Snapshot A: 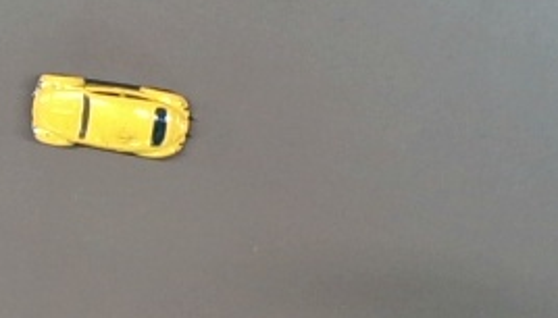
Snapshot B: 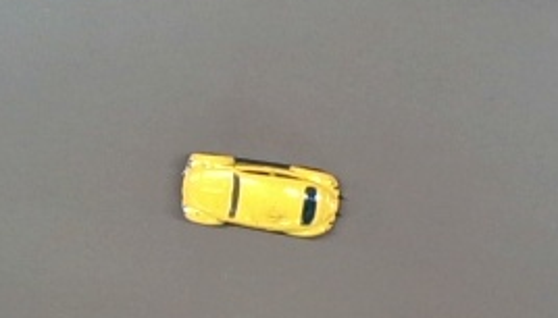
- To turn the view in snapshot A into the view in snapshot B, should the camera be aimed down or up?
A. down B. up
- B
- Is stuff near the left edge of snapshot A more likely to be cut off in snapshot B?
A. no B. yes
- A
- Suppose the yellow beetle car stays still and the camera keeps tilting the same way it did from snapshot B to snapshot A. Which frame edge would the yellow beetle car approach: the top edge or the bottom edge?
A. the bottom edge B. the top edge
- B
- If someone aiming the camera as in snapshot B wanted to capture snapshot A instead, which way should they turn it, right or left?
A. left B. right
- B
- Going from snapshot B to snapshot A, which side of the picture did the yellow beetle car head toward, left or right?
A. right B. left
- B
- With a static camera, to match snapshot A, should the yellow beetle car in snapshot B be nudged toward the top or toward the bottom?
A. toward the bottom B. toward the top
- B
